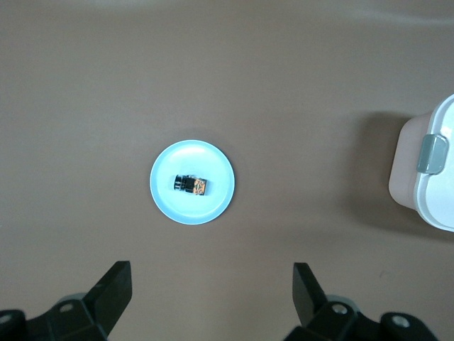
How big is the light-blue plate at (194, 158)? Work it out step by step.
True size ≈ 18.6 cm
Opposite edges: (192, 140), (192, 224)
Size in pixels = 224 - 140 = 84 px
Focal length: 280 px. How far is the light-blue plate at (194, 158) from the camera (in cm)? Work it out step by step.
Distance from the camera = focal length × true size / size in pixels = 280 × 18.6 / 84 = 62.0 cm
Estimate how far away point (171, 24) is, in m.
0.605
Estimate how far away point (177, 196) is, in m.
0.620
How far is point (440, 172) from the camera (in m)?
0.449
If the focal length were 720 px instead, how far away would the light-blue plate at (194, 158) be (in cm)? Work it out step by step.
Distance from the camera = focal length × true size / size in pixels = 720 × 18.6 / 84 = 159.4 cm
